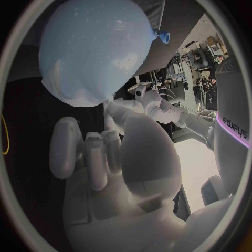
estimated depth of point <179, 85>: 1.077 m.
